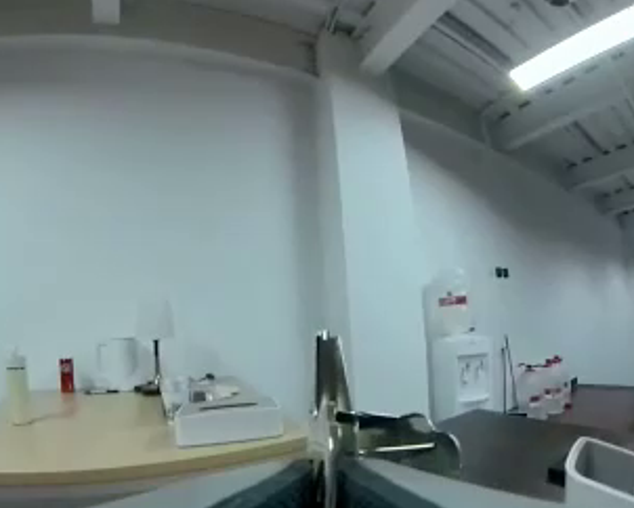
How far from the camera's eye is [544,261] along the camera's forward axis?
3.06 meters

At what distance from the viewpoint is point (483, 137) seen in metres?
2.85

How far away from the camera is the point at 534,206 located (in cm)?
319.6

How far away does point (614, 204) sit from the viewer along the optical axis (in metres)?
4.11

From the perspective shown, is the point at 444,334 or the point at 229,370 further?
the point at 444,334

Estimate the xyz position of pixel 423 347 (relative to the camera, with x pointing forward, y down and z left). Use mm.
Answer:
(1732, 534, -621)

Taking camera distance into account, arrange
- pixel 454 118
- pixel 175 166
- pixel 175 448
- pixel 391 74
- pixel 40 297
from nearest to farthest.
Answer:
pixel 175 448
pixel 40 297
pixel 175 166
pixel 391 74
pixel 454 118

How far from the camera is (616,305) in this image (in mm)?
3989

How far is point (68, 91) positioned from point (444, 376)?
2747 mm

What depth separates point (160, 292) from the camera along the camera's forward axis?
55.18 inches

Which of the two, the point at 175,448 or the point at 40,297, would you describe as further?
the point at 40,297

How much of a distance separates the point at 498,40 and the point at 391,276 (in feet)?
6.67

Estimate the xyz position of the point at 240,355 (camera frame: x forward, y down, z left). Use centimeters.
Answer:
(149.5, 49.9, 38.5)

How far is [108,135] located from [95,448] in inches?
59.70

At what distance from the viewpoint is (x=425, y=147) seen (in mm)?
2535

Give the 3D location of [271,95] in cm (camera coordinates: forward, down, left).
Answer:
(194.9, -100.6, 28.2)

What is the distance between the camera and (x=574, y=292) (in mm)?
3275

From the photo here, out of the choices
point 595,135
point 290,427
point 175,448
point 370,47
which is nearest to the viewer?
point 175,448

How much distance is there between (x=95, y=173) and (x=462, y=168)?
2739 mm

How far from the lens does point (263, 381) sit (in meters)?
1.51

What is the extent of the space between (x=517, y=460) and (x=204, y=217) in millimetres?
1585

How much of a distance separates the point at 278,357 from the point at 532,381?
7.661 feet

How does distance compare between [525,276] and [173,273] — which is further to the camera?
[525,276]
